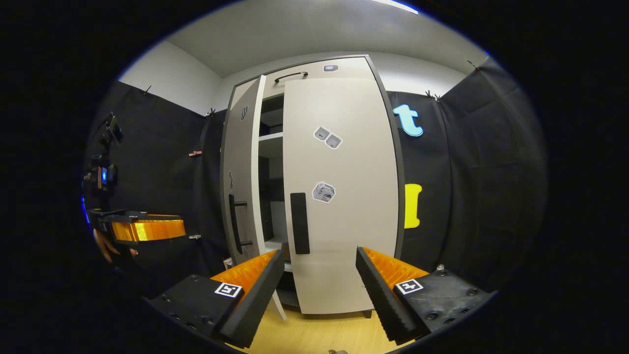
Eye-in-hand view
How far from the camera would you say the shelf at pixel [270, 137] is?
Looks like 0.487 meters.
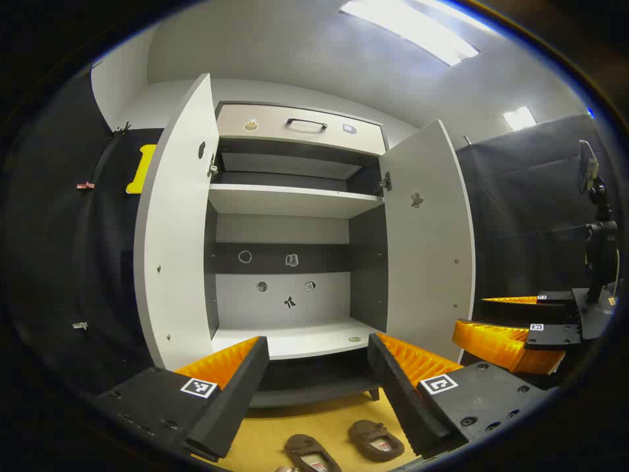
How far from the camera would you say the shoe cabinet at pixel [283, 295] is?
Looks like 0.693 meters.
